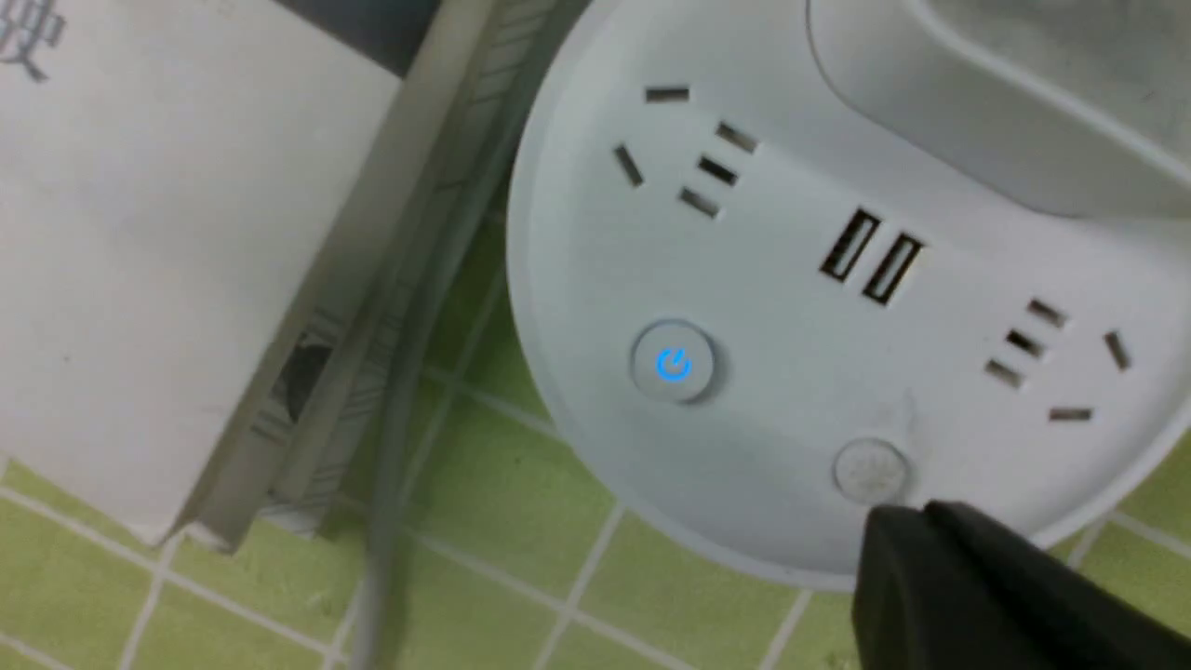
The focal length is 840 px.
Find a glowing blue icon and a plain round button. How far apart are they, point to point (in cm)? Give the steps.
Glowing blue icon: pixel (674, 363), depth ≈ 15.5 cm
Plain round button: pixel (869, 468), depth ≈ 15.6 cm
Gap in the image plane ≈ 4.1 cm
Depth gap = 15.6 - 15.5 = 0.1 cm
Straight-line distance = √(gap in the image plane² + depth gap²) = √(4.1² + 0.1²) = 4.1 cm
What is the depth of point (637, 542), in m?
0.199
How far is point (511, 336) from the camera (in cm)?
19.1
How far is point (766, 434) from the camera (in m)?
0.158
